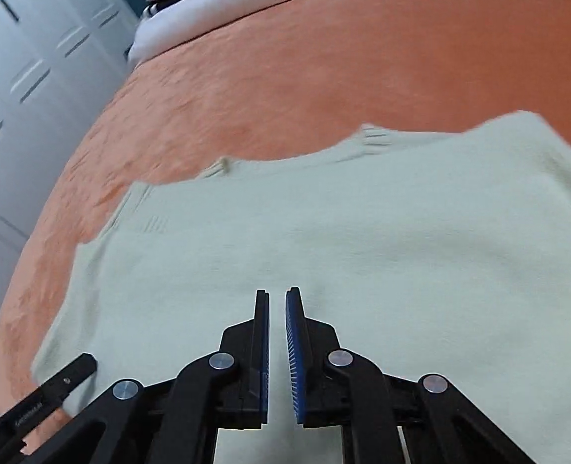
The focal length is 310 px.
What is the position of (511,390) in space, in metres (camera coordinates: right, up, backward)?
(0.114, -0.080, -0.109)

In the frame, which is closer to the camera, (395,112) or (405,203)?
(405,203)

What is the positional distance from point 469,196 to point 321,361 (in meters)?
0.15

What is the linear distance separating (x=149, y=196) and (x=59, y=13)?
5.331ft

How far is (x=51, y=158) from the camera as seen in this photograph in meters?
1.00

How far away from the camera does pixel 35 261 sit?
0.39m

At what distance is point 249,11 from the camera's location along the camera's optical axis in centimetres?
70.0

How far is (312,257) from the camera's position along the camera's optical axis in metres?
0.19

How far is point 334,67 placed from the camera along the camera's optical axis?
355 mm

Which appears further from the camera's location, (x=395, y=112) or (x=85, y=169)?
(x=85, y=169)

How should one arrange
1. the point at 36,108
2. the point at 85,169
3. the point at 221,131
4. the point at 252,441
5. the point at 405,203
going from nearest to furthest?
the point at 252,441 → the point at 405,203 → the point at 221,131 → the point at 85,169 → the point at 36,108

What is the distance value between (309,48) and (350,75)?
13.5 centimetres

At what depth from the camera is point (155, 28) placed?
2.440 ft

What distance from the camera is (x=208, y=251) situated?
230mm

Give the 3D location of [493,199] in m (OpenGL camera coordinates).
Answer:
(0.134, 0.020, -0.165)

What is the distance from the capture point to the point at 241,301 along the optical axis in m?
0.20

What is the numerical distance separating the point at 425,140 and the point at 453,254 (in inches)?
4.21

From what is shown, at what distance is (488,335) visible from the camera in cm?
12.8

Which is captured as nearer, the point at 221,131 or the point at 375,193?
the point at 375,193

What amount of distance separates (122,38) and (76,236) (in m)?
1.77

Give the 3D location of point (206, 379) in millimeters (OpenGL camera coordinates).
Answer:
(-20, -39, -73)

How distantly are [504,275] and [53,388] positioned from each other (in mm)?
294

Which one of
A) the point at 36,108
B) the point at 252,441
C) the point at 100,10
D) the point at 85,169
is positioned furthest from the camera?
the point at 100,10
